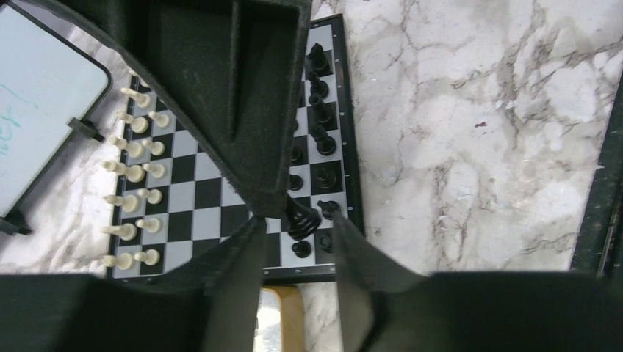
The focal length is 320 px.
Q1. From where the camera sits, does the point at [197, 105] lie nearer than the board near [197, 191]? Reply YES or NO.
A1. YES.

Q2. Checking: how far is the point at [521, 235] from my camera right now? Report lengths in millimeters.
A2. Approx. 260 millimeters.

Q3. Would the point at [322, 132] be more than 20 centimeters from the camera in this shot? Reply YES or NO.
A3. YES.

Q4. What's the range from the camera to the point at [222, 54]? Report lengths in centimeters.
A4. Approx. 11.2 centimeters.

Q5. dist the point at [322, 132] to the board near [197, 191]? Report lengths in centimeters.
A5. Approx. 14.8 centimeters.

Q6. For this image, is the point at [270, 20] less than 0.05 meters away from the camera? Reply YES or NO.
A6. NO.

